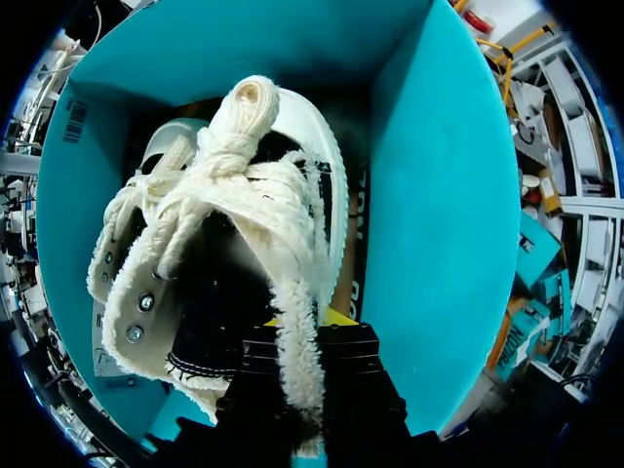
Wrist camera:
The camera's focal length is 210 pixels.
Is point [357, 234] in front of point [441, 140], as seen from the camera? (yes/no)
No.
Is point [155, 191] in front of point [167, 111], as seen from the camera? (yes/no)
Yes.
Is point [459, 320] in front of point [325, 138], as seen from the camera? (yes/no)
Yes.
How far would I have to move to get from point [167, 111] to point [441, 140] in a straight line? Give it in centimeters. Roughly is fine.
28 cm.
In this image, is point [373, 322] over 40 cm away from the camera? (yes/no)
No.
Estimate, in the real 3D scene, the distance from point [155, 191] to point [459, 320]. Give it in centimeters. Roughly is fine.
19 cm.
